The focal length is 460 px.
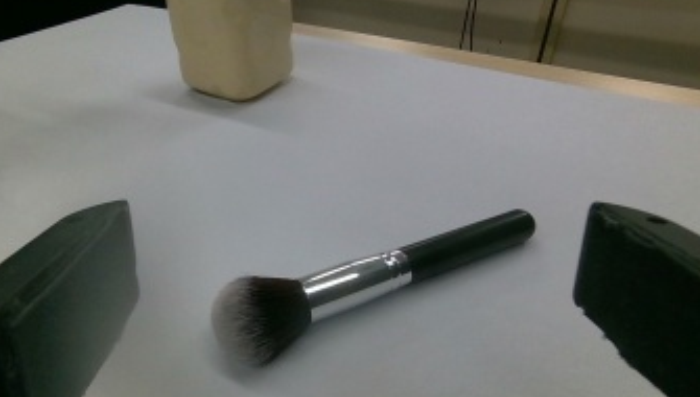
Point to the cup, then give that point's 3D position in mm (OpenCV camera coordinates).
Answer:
(228,19), at (-89, -131, 323)

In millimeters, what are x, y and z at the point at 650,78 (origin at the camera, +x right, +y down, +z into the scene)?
(857, -345, 1355)

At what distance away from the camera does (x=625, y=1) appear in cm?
128.3

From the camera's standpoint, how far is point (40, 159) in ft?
0.976

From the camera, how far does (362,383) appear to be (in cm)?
17.8

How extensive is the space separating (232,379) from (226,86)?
0.818 ft

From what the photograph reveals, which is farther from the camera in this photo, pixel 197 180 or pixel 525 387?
pixel 197 180

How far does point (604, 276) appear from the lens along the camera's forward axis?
8.7 cm

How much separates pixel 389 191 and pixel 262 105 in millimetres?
152

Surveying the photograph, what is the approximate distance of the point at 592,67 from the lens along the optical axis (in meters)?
1.405

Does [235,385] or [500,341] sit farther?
[500,341]

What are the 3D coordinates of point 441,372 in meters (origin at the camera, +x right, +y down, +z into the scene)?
(0.035, 0.068, 0.183)

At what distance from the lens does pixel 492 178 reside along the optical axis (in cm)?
29.0

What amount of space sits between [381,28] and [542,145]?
1.385 m

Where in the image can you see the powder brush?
(362, 281)

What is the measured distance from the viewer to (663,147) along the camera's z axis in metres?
0.324

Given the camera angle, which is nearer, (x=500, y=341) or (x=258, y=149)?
(x=500, y=341)

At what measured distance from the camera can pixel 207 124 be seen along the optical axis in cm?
34.2

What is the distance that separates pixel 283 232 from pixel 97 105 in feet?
0.776
